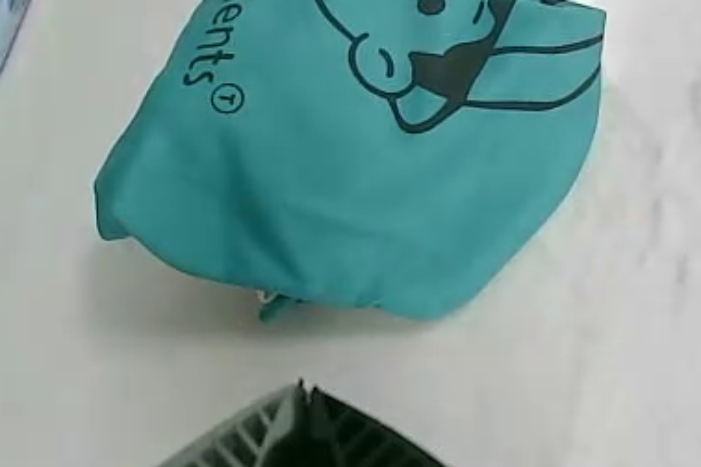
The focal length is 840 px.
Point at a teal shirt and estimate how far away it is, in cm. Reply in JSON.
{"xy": [368, 115], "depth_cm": 29.7}
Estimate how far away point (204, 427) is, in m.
0.337
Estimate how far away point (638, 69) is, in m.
0.306
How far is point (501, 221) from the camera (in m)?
0.297
